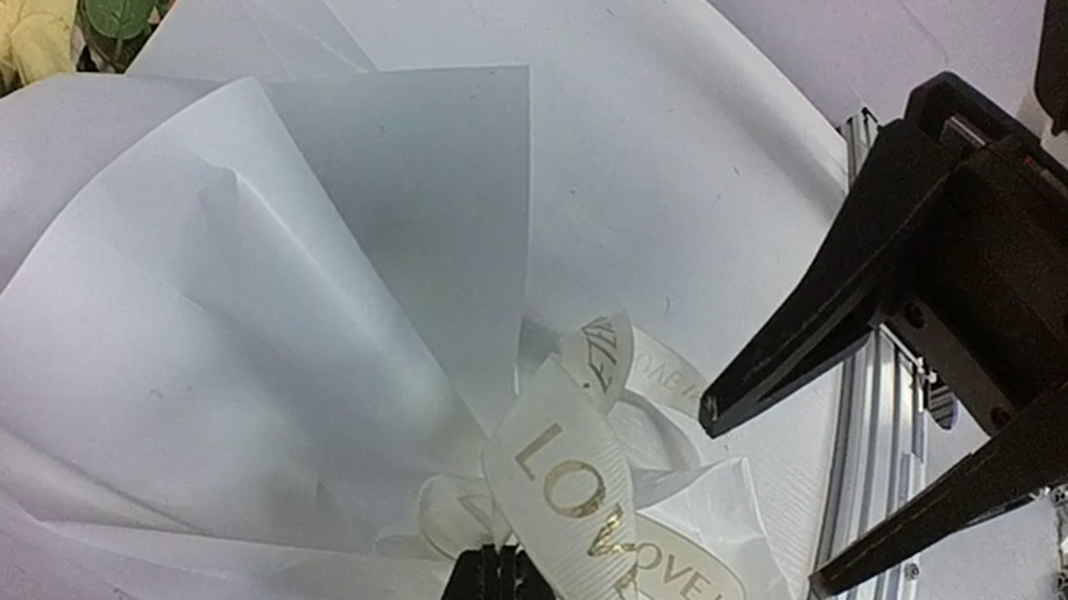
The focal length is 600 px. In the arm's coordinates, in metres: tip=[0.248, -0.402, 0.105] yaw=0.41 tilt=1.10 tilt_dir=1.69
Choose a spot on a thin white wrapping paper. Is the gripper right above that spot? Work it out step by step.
Thin white wrapping paper: at (204, 248)
Spot straight below the gripper: (505, 568)
Offset right in the picture ≈ -0.059 m
Offset up in the picture ≈ 0.044 m
Picture right, in the arm's axes = (cos(yaw), sin(yaw)) = (cos(0.41), sin(0.41)) = (0.917, 0.399)
Picture up, in the arm's axes = (-sin(yaw), cos(yaw)) = (-0.399, 0.917)
Move = offset right × picture right + offset up × picture up = -0.059 × (0.917, 0.399) + 0.044 × (-0.399, 0.917) = (-0.072, 0.017) m
Target = tip + move = (0.248, -0.402) + (-0.072, 0.017) = (0.176, -0.385) m
Distance to move = √((-0.072)² + 0.017²) = 0.074 m
Lined up (within 0.02 m)? 0.074 ≥ 0.02, so no
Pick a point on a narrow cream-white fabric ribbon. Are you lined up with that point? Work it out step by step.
Narrow cream-white fabric ribbon: at (551, 491)
Spot straight below the gripper: (505, 568)
Offset right in the picture ≈ -0.002 m
Offset up in the picture ≈ 0.011 m
Picture right, in the arm's axes = (cos(yaw), sin(yaw)) = (cos(0.41), sin(0.41)) = (0.917, 0.399)
Picture up, in the arm's axes = (-sin(yaw), cos(yaw)) = (-0.399, 0.917)
Move = offset right × picture right + offset up × picture up = -0.002 × (0.917, 0.399) + 0.011 × (-0.399, 0.917) = (-0.006, 0.009) m
Target = tip + move = (0.248, -0.402) + (-0.006, 0.009) = (0.242, -0.393) m
Distance to move = √((-0.006)² + 0.009²) = 0.011 m
Lined up (within 0.02 m)? 0.011 < 0.02, so yes
